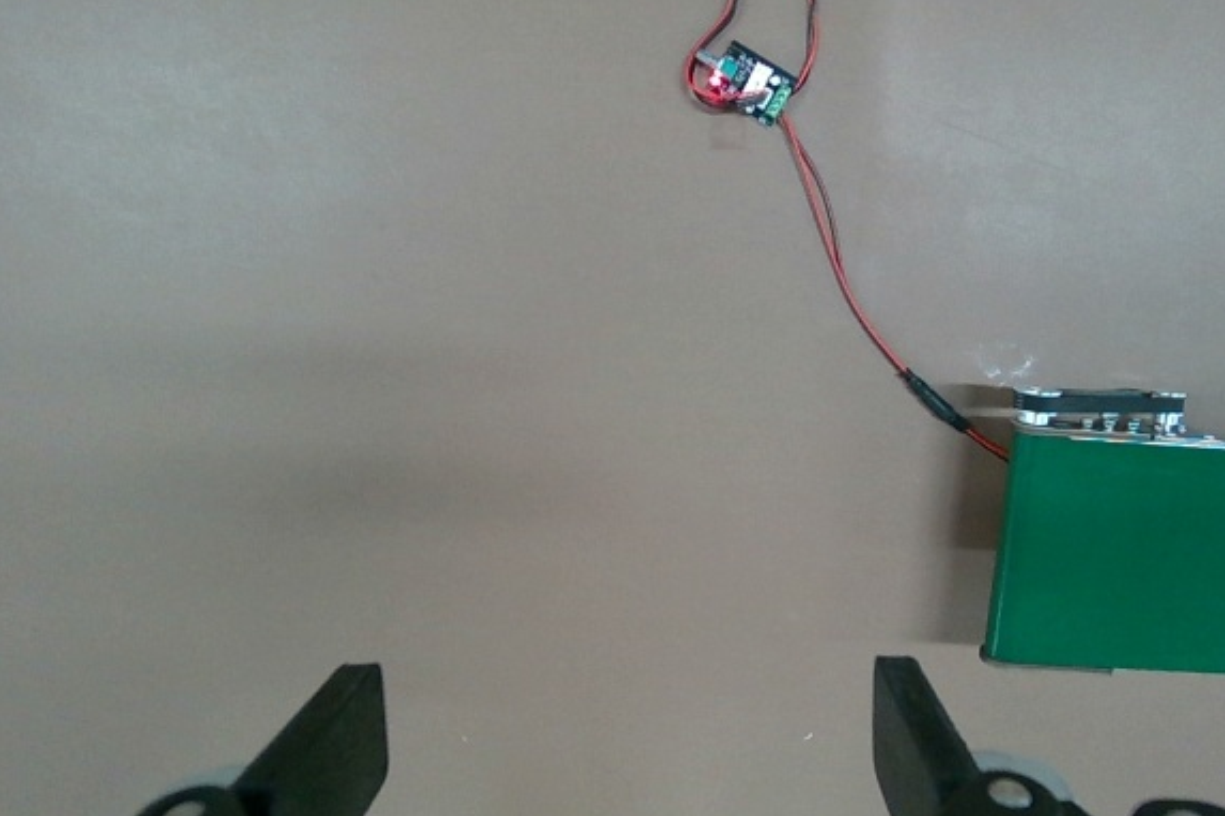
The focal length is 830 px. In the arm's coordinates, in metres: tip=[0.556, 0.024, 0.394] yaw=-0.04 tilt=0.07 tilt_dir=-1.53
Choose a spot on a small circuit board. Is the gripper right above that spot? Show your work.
Small circuit board: pixel (762, 88)
Going straight down, the gripper lands at: (667, 363)
Gap right in the image ≈ 0.064 m
Gap up in the image ≈ 0.176 m
Image right, in the arm's axes = (cos(yaw), sin(yaw)) = (cos(-0.04), sin(-0.04)) = (0.999, -0.040)
Image up, in the arm's axes = (-sin(yaw), cos(yaw)) = (0.040, 0.999)
Move = gap right × image right + gap up × image up = 0.064 × (0.999, -0.040) + 0.176 × (0.040, 0.999) = (0.071, 0.173) m
Goal = tip + move = (0.556, 0.024) + (0.071, 0.173) = (0.627, 0.197) m
Length of the move = √(0.071² + 0.173²) = 0.187 m
Lined up (within 0.02 m)? 0.187 ≥ 0.02, so no
